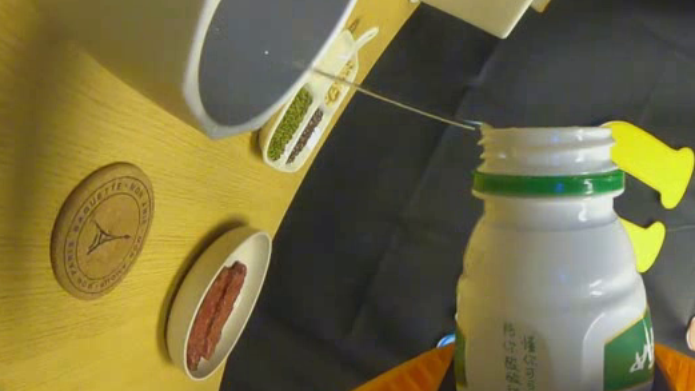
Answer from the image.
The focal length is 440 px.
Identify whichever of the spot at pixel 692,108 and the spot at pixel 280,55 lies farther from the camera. the spot at pixel 692,108
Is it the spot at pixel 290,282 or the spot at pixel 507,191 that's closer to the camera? the spot at pixel 507,191
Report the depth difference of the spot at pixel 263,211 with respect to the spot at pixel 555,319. 53.6 centimeters
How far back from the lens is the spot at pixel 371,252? 84.2 centimeters
